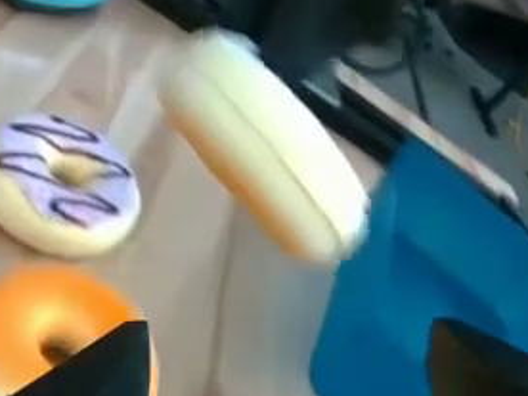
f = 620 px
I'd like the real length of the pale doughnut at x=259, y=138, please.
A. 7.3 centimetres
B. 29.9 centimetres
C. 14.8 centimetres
A
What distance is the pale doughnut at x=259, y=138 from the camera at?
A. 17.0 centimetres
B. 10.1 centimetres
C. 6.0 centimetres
A
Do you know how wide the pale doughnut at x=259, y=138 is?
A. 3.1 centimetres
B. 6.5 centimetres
A
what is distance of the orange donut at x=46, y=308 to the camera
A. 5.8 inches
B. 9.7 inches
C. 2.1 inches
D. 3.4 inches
B
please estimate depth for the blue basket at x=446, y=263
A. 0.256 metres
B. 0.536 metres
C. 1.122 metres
B
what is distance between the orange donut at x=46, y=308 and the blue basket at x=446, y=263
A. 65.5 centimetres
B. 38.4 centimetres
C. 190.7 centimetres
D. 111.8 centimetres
B
